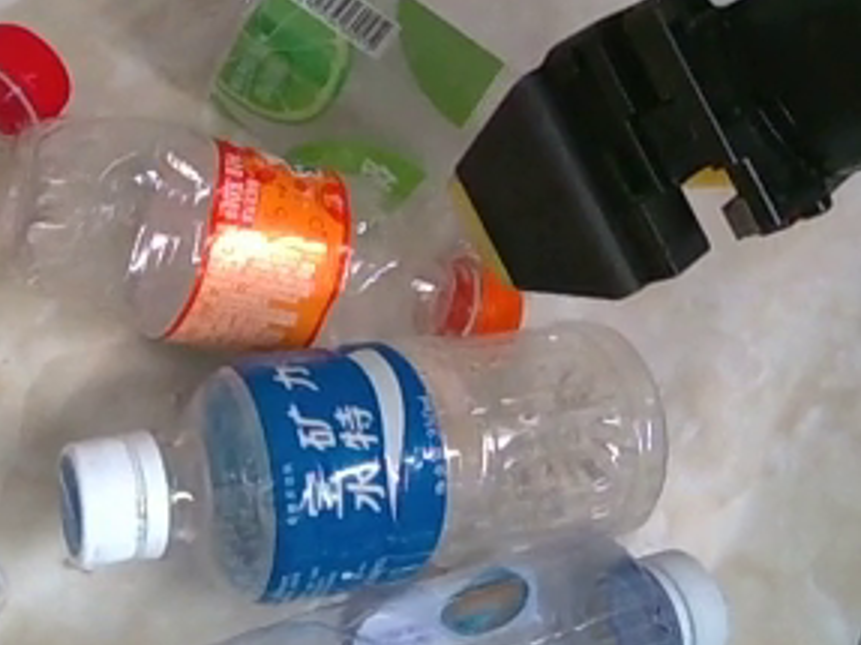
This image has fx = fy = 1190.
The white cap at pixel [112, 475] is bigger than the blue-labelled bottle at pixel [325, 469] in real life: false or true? false
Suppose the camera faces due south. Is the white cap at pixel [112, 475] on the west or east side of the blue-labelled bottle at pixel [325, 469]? east
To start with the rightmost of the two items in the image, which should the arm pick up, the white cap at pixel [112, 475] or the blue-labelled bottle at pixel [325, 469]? the blue-labelled bottle
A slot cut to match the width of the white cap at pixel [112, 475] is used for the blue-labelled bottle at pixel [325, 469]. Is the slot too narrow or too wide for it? too narrow
